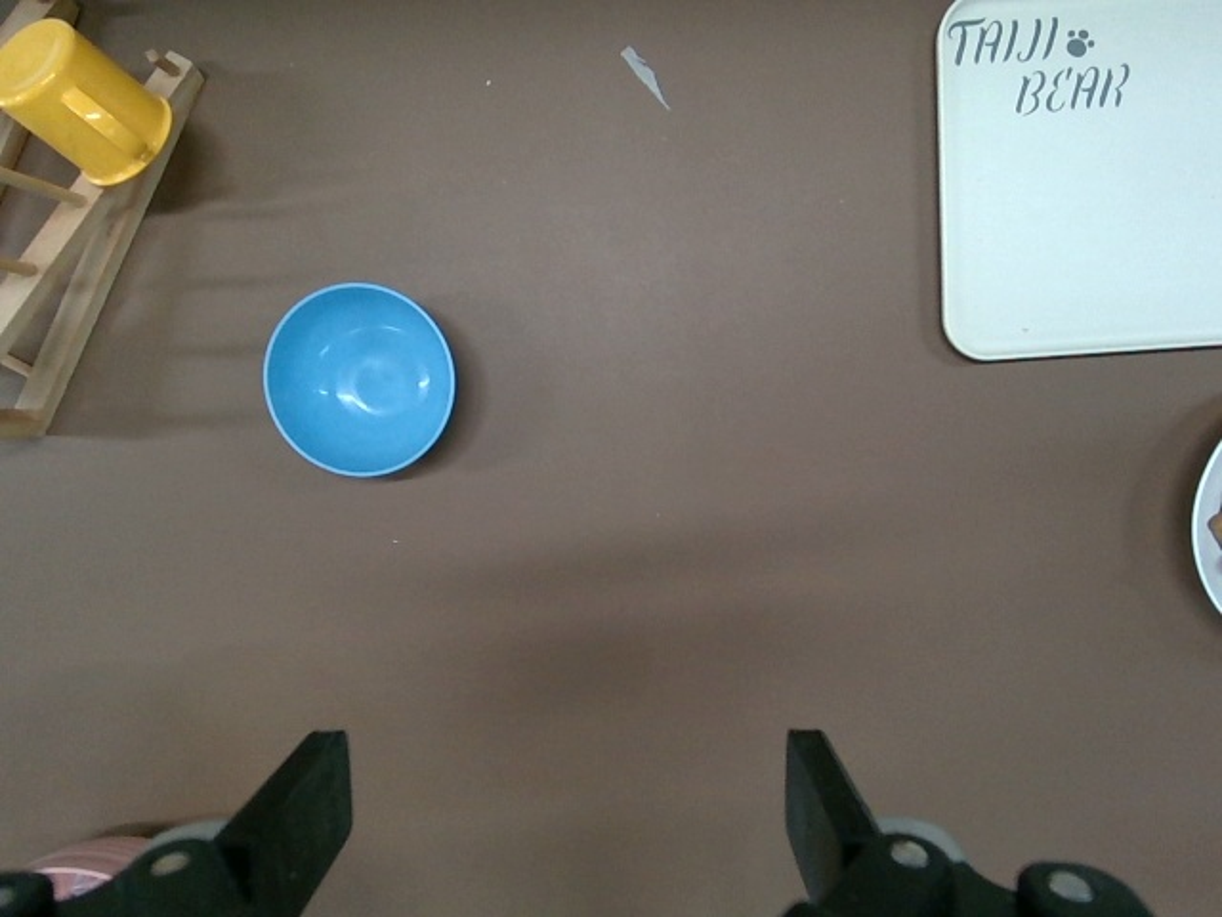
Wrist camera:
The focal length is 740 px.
For a person standing where the camera is and facing the same way, which hand, right or left, is farther from the yellow cup?
Answer:
right
If this photo were placed immediately to the left of another photo, would the blue bowl at (358, 363) be closer to the join than to this photo's outer edge?
Answer:
no
